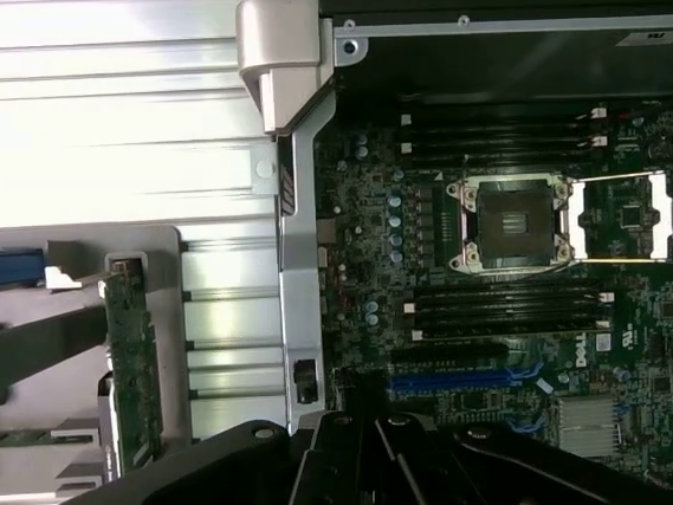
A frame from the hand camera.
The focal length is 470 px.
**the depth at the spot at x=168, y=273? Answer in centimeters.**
36.2 cm.

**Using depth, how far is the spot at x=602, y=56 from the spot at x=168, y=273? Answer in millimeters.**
328 mm.

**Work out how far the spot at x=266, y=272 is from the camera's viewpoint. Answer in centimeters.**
36.7 cm.

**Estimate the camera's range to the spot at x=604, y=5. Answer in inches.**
8.0 in.

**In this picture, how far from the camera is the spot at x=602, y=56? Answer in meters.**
0.268 m.

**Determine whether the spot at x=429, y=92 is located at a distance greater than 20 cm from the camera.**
Yes.

